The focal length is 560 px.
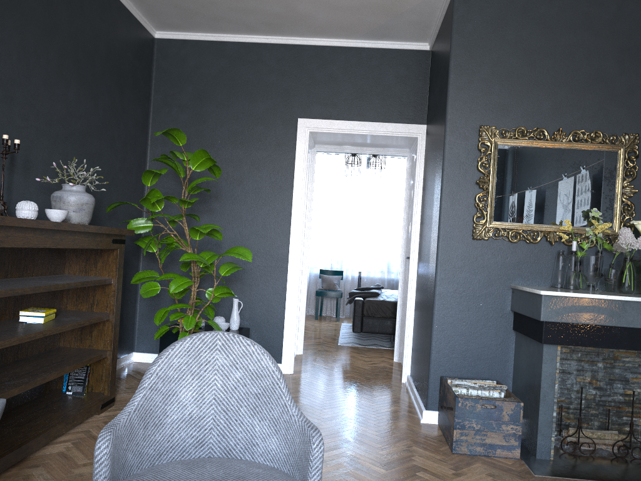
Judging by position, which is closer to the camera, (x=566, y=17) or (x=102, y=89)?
(x=566, y=17)

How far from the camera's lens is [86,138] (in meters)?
3.93

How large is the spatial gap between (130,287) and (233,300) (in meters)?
0.95

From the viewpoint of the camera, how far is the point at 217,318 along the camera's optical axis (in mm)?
4738

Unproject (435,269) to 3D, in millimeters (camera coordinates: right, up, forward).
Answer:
(786, -138, 3780)

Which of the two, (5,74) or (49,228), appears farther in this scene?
(5,74)

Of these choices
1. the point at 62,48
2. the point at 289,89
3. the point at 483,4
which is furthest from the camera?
the point at 289,89

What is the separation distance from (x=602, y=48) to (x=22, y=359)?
416 centimetres

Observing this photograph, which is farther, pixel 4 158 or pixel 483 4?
pixel 483 4

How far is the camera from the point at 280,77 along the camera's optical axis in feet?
16.4

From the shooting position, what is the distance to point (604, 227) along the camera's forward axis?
3.59 meters

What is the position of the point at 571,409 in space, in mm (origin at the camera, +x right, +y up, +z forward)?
(1663, -1058, 3673)

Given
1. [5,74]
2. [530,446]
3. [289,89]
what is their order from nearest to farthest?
[5,74] → [530,446] → [289,89]

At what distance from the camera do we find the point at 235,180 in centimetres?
501

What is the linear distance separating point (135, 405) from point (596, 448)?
2.88 m

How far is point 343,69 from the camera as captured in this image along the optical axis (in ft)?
16.3

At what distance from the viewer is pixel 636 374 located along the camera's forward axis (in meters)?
3.65

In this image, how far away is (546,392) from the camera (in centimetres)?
319

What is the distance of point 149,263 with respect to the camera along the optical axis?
16.6 feet

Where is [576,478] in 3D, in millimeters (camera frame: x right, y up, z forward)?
(1351, -1208, 2932)

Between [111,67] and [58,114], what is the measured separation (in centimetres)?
87

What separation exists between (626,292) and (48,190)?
11.9 ft

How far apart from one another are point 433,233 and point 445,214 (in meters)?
0.26
